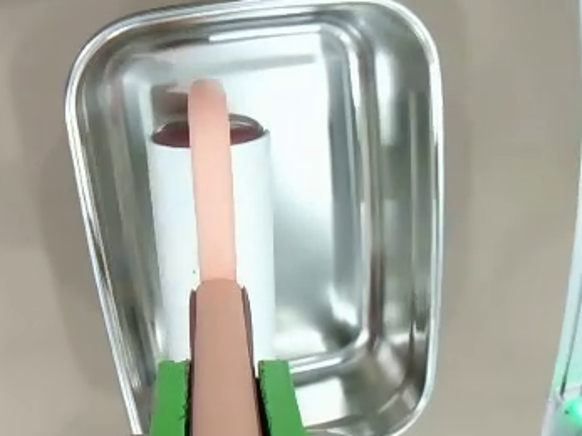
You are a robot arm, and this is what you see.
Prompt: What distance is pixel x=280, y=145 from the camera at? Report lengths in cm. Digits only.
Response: 25.9

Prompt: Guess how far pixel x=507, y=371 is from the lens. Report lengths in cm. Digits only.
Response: 33.7

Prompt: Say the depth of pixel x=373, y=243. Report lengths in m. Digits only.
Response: 0.276

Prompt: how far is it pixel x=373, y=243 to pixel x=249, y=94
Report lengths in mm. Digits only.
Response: 88

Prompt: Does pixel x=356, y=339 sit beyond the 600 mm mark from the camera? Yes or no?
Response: No

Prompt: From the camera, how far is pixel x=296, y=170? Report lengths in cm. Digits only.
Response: 26.4

